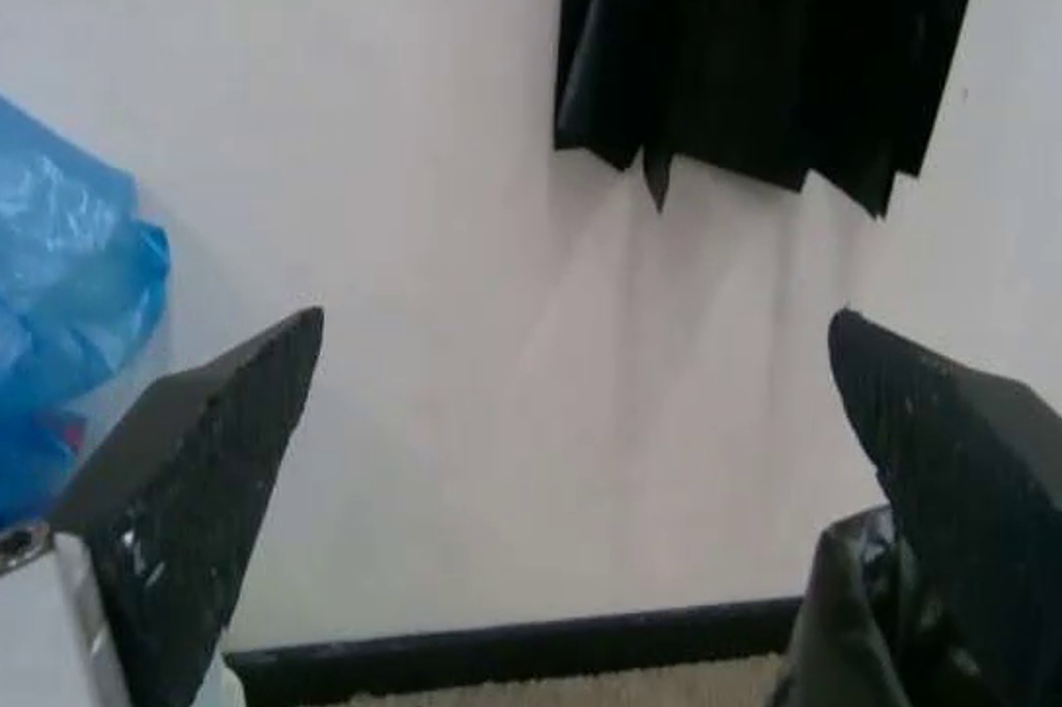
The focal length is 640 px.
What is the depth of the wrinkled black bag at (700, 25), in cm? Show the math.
Actual span ≈ 27.3 cm
Opposite edges: (560, 21), (956, 35)
Span in pixels = √((956 − 560)² + (35 − 21)²) = 396 px
Distance from the camera = focal length × actual span ÷ span in pixels = 640 × 27.3 ÷ 396 = 44.1 cm
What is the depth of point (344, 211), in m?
0.47
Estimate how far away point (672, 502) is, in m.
0.60
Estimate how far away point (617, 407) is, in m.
0.56
